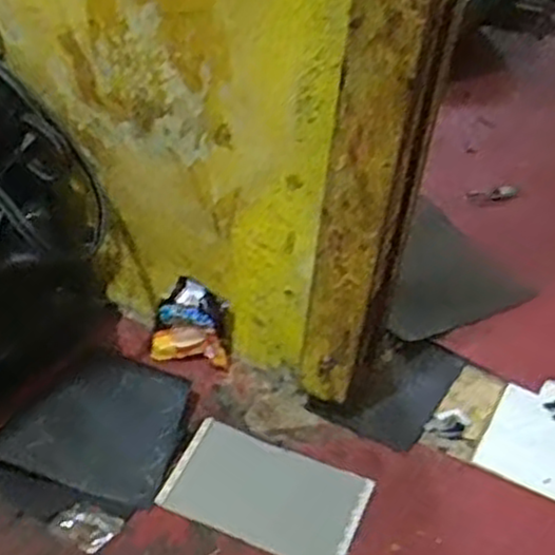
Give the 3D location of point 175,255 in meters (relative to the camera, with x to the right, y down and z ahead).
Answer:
(-0.128, -0.027, 1.010)

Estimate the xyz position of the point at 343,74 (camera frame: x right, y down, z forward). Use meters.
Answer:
(0.055, -0.175, 0.720)

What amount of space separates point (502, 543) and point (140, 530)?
1.288 ft

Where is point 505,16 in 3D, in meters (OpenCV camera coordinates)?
(0.542, -0.624, 2.055)

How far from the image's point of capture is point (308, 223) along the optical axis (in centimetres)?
87.0

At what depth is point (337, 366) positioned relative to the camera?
3.048 ft

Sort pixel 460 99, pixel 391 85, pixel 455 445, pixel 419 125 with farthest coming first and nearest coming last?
pixel 460 99 → pixel 455 445 → pixel 419 125 → pixel 391 85

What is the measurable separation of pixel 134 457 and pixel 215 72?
43.3cm

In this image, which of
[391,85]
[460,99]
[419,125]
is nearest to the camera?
[391,85]

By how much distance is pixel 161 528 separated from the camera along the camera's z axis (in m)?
0.83

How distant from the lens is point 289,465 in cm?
93.7

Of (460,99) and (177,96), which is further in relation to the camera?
(460,99)

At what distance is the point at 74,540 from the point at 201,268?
36.0 centimetres

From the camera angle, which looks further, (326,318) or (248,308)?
(248,308)

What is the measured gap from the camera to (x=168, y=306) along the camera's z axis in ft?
3.40

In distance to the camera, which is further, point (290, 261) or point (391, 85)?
point (290, 261)

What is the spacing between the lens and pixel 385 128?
0.74 metres

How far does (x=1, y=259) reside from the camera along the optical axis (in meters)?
0.84

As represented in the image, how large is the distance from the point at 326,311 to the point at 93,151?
1.127 ft

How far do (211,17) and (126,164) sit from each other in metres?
0.23

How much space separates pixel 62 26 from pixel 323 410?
54.5cm

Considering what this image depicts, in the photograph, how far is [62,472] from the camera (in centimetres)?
86.0

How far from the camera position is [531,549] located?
895mm
